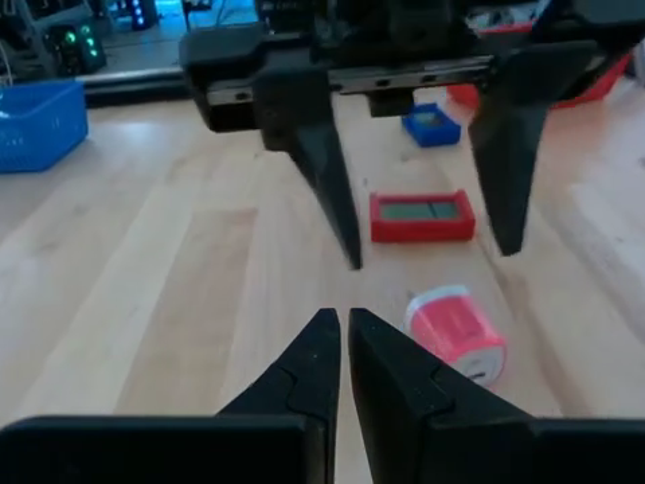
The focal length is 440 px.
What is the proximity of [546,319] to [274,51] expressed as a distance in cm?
17.3

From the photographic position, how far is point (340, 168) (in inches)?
6.68

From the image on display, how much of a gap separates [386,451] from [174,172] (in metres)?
0.348

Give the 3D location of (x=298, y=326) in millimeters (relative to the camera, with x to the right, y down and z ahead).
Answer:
(-12, 43, 220)

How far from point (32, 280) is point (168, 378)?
0.452ft

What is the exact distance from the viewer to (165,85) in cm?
54.6

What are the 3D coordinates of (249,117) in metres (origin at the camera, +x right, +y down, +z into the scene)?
(-0.035, -0.058, 0.203)

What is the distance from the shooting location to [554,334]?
0.673 ft

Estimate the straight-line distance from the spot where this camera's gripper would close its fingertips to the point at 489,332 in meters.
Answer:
0.089

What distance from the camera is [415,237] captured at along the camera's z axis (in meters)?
0.268

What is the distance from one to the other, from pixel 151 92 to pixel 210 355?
1.487 feet

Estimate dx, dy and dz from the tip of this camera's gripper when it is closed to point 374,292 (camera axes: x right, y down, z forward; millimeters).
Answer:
(23, 7, 126)

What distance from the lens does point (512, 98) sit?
17.1 centimetres

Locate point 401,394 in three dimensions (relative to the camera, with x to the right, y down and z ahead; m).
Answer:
(0.012, 0.023, 0.067)

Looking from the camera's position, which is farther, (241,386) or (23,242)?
(23,242)

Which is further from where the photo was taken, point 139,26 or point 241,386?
point 139,26

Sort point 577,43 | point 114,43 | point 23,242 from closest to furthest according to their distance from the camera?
point 577,43
point 23,242
point 114,43

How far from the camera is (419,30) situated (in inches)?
6.83

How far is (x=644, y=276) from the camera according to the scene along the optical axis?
9.12 inches

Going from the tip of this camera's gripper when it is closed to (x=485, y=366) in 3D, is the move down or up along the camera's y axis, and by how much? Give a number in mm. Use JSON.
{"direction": "down", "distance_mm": 29}

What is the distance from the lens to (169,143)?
0.434 meters

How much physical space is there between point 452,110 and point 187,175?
26.4 centimetres

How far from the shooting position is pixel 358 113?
45.6cm

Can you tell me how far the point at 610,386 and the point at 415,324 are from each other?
3.20 inches

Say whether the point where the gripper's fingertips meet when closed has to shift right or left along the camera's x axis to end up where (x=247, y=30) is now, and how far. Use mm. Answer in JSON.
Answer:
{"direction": "left", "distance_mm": 33}

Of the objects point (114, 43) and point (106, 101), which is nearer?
point (106, 101)

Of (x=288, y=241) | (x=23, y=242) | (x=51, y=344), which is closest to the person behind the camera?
(x=51, y=344)
